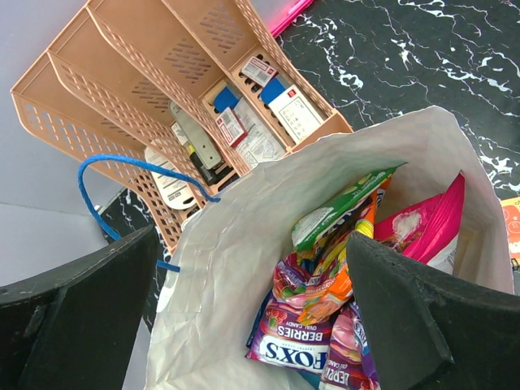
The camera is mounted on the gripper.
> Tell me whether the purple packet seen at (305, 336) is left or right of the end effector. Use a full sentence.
To line up with the purple packet seen at (305, 336), the gripper must shift right.
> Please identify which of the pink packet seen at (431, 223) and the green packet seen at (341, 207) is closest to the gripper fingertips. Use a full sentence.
Of the green packet seen at (341, 207) and the pink packet seen at (431, 223), the fingertips are closer to the pink packet.
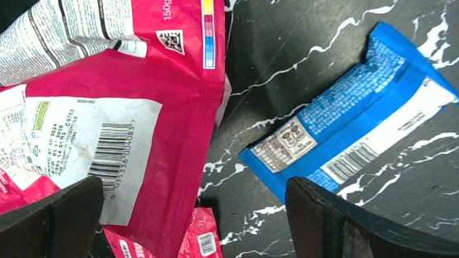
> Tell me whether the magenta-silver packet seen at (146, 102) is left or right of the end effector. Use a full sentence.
To line up with the magenta-silver packet seen at (146, 102), the gripper must shift left.
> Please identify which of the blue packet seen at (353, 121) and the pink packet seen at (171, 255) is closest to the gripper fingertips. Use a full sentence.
Of the pink packet seen at (171, 255) and the blue packet seen at (353, 121), the fingertips are closer to the pink packet.
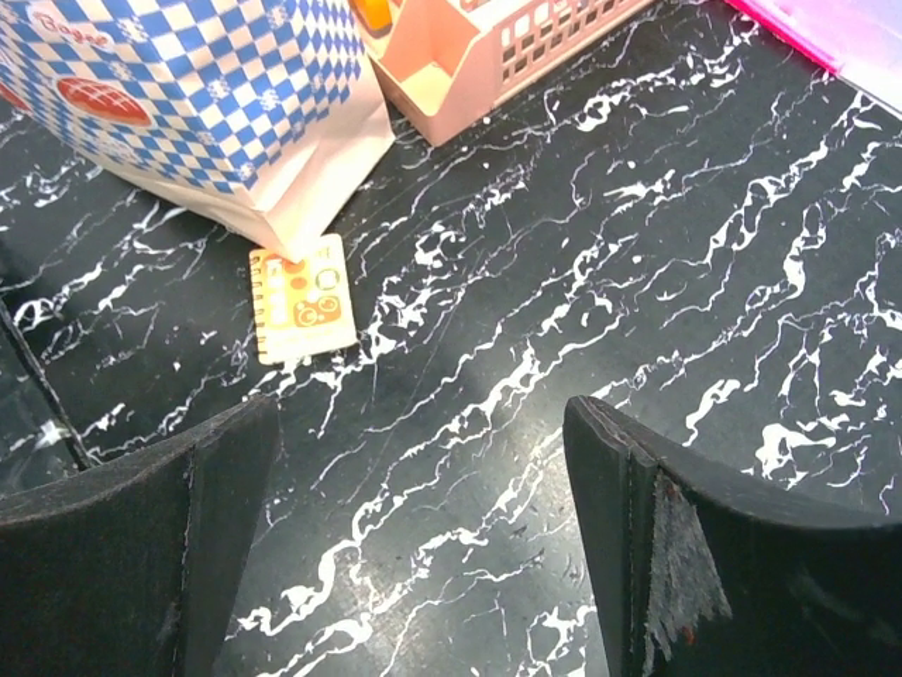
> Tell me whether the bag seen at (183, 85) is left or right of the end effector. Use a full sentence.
To line up with the bag seen at (183, 85), the gripper must shift left.
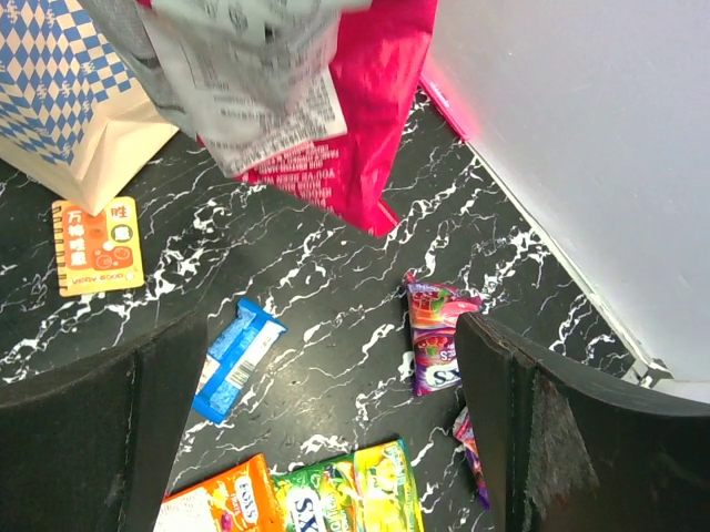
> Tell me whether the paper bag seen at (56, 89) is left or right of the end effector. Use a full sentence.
To line up with the paper bag seen at (56, 89), the gripper must shift left.
